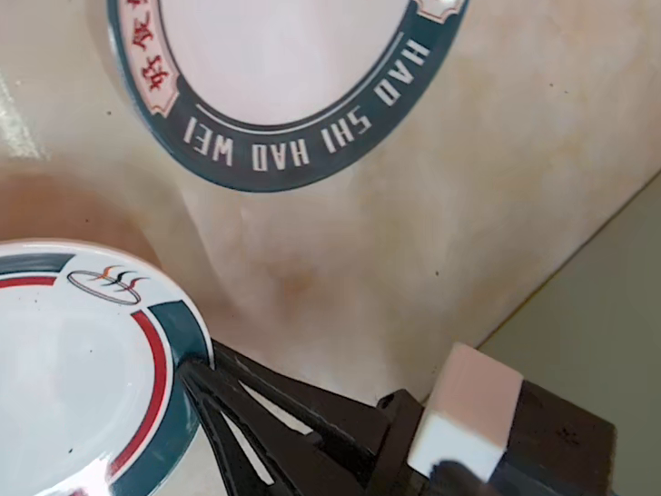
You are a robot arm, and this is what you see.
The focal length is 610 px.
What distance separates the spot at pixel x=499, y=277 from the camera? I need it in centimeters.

47.1 centimeters

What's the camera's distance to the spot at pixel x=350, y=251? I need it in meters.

0.360 meters

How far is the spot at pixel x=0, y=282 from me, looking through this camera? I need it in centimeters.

20.7 centimeters

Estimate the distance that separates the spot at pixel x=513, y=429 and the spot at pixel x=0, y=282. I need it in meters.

0.171 meters

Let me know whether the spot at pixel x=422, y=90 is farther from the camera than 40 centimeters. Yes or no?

no

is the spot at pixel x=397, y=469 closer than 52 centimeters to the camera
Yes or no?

yes

